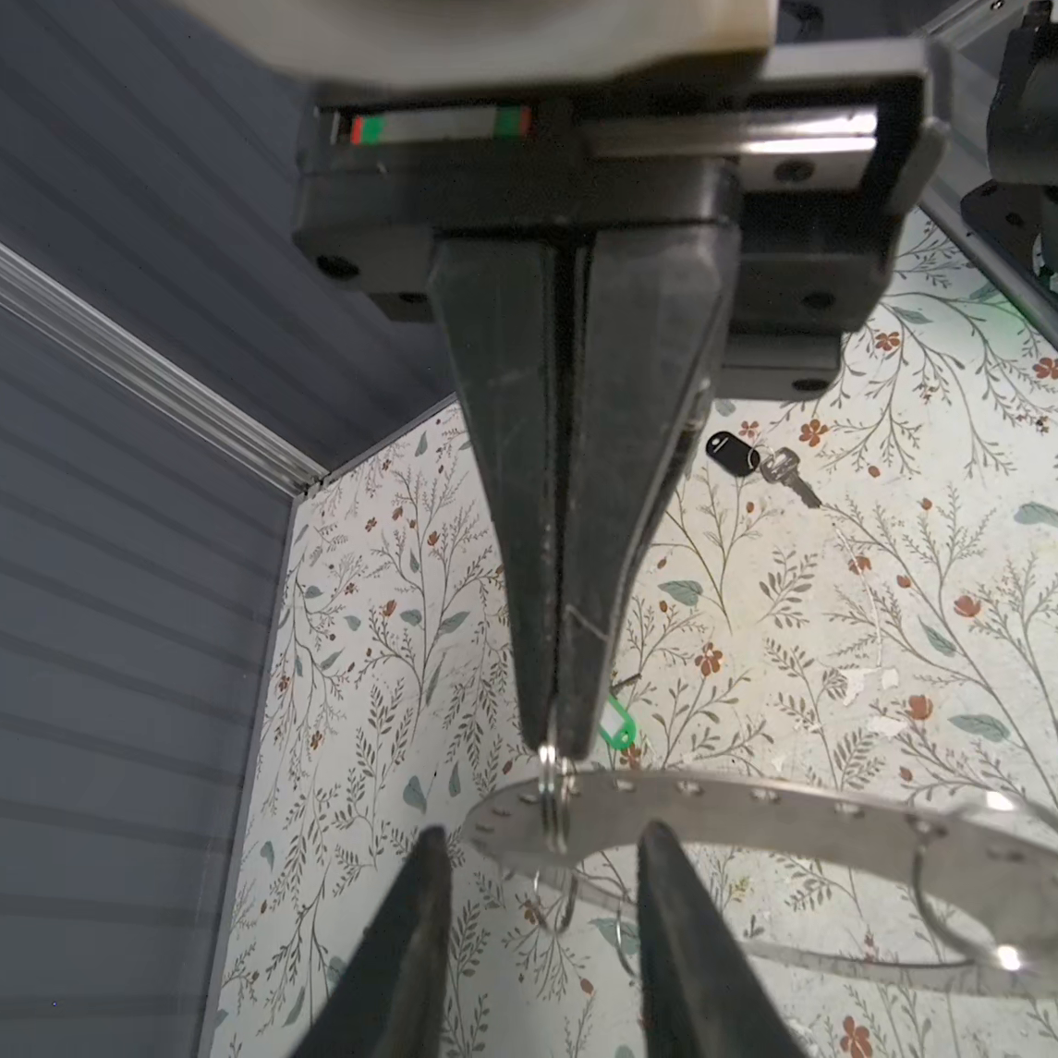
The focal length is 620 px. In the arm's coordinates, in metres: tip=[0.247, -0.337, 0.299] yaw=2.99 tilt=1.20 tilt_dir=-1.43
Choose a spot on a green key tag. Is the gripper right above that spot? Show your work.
Green key tag: at (627, 732)
Where the gripper would land: (905, 951)
Gap right in the image ~ -0.122 m
Gap up in the image ~ 0.112 m
Image right, in the arm's axes = (cos(yaw), sin(yaw)) = (cos(2.99), sin(2.99)) = (-0.989, 0.151)
Image up, in the arm's axes = (-sin(yaw), cos(yaw)) = (-0.151, -0.989)
Move = gap right * image right + gap up * image up = -0.122 * (-0.989, 0.151) + 0.112 * (-0.151, -0.989) = (0.104, -0.129) m
Goal = tip + move = (0.247, -0.337) + (0.104, -0.129) = (0.351, -0.466) m
Distance to move = sqrt(0.104**2 + (-0.129)**2) = 0.166 m
Lined up (within 0.02 m)? 0.166 >= 0.02, so no
